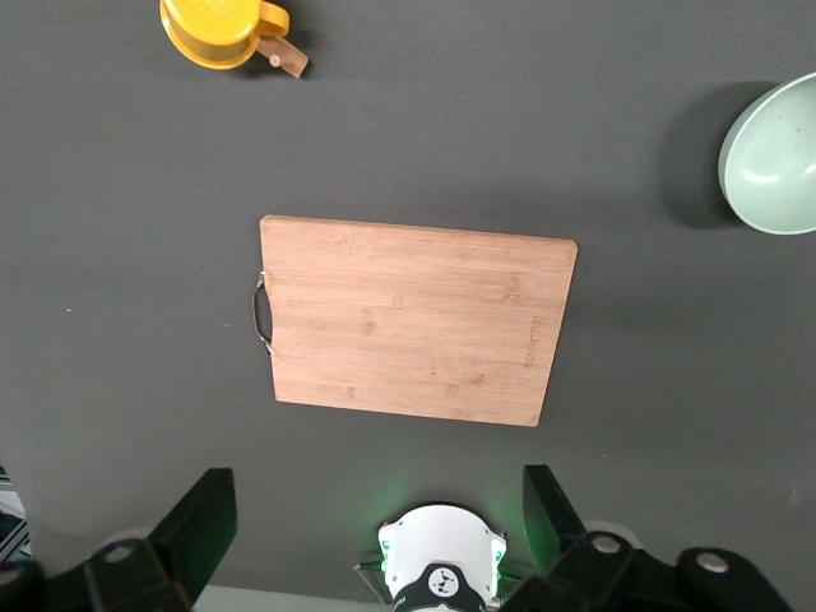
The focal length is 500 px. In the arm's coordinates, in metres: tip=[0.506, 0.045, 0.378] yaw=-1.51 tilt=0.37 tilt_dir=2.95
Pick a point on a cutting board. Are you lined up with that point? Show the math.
Cutting board: at (423, 321)
Spot straight below the gripper: (435, 211)
Gap right in the image ≈ -0.013 m
Gap up in the image ≈ -0.123 m
Image right, in the arm's axes = (cos(yaw), sin(yaw)) = (cos(-1.51), sin(-1.51)) = (0.061, -0.998)
Image up, in the arm's axes = (-sin(yaw), cos(yaw)) = (0.998, 0.061)
Move = gap right × image right + gap up × image up = -0.013 × (0.061, -0.998) + (-0.123) × (0.998, 0.061) = (-0.124, 0.005) m
Goal = tip + move = (0.506, 0.045) + (-0.124, 0.005) = (0.382, 0.050) m
Length of the move = √((-0.124)² + 0.005²) = 0.124 m
Lined up (within 0.02 m)? 0.124 ≥ 0.02, so no
